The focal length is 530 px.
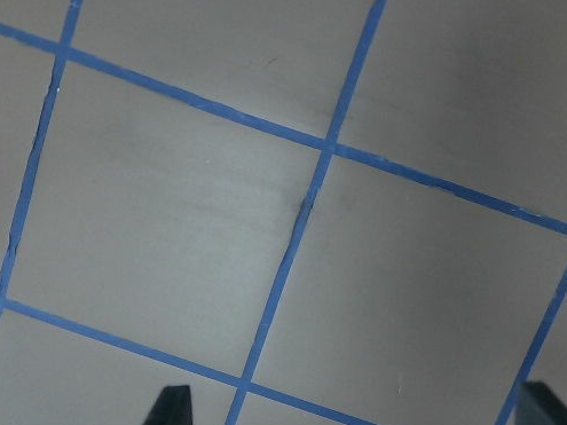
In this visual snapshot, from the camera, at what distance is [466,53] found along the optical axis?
1.426 ft

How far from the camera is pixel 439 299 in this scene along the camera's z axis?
1.563 ft

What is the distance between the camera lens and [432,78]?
0.441m

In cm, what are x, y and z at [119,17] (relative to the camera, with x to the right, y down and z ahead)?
(-13.8, -16.5, 45.3)

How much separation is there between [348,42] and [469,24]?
0.101m

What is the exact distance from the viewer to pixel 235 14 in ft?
1.458

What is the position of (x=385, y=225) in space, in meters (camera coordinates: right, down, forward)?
(0.091, 0.011, 0.468)

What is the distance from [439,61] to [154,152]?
0.847ft

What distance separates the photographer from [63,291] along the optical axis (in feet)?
1.654

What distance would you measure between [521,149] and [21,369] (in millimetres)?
506

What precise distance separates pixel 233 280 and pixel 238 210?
65 mm

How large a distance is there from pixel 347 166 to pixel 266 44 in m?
0.125

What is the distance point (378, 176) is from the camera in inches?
18.11

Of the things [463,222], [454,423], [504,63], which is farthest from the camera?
[454,423]

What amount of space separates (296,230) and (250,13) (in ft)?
0.624

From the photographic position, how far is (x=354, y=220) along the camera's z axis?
0.469 m

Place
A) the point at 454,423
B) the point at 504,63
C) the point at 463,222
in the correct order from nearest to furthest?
1. the point at 504,63
2. the point at 463,222
3. the point at 454,423

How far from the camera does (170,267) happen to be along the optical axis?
0.491 meters

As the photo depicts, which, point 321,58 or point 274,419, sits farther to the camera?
point 274,419

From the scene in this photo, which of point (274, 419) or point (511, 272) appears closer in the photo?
point (511, 272)

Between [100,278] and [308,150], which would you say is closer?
[308,150]

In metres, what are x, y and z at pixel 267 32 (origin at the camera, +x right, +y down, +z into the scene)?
(-0.013, -0.152, 0.445)

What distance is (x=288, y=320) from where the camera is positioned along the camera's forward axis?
0.492 m
